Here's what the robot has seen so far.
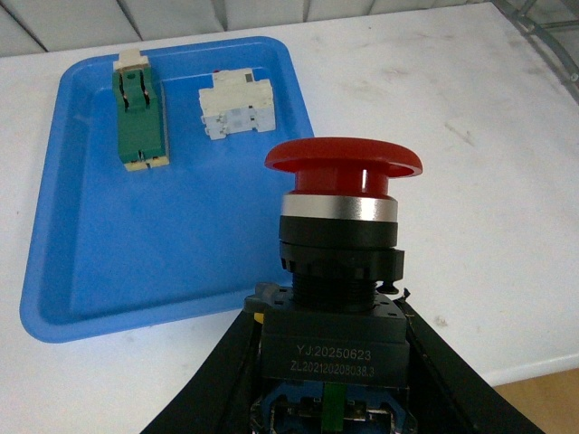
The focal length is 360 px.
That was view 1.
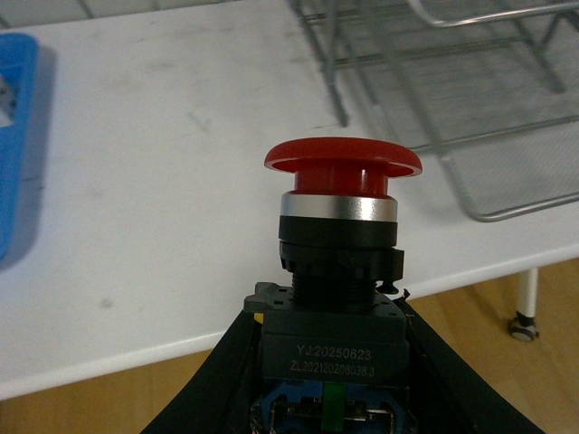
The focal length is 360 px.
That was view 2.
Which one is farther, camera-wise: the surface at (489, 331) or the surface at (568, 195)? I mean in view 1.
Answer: The surface at (568, 195).
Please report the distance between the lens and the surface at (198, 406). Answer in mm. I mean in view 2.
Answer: 63 mm.
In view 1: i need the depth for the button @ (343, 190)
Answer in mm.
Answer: 83 mm.
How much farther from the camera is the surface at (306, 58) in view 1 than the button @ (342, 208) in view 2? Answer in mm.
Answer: 381 mm.
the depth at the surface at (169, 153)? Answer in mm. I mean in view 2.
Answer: 381 mm.
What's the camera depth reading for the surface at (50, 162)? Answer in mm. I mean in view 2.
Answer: 371 mm.
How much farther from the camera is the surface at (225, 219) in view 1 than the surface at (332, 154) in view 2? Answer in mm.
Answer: 265 mm.
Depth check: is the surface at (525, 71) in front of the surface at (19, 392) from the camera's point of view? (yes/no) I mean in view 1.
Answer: No.
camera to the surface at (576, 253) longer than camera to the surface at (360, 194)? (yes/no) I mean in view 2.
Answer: Yes.
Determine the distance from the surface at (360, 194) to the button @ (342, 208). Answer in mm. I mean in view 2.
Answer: 6 mm.
